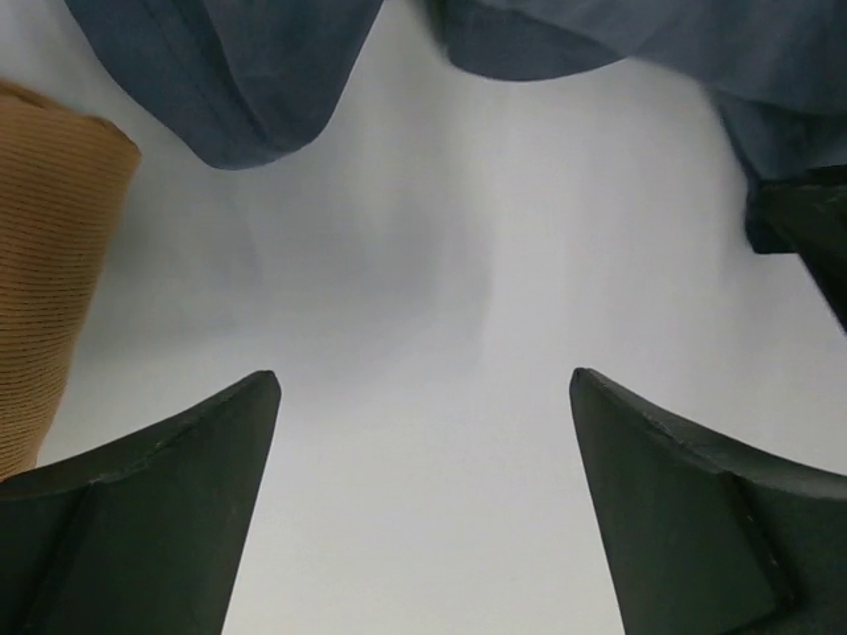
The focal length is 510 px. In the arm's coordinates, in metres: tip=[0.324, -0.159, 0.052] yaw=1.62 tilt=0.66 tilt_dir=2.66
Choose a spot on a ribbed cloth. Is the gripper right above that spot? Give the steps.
Ribbed cloth: pixel (69, 164)
Where the gripper would land: (382, 335)
Offset right in the image ≈ -0.081 m
Offset up in the image ≈ 0.061 m
Image right, in the arm's axes = (cos(yaw), sin(yaw)) = (cos(1.62), sin(1.62)) = (-0.049, 0.999)
Image up, in the arm's axes = (-sin(yaw), cos(yaw)) = (-0.999, -0.049)
Move = offset right × image right + offset up × image up = -0.081 × (-0.049, 0.999) + 0.061 × (-0.999, -0.049) = (-0.057, -0.084) m
Goal = tip + move = (0.324, -0.159) + (-0.057, -0.084) = (0.267, -0.243) m
Distance to move = √((-0.057)² + (-0.084)²) = 0.102 m
Lined up (within 0.02 m)? 0.102 ≥ 0.02, so no
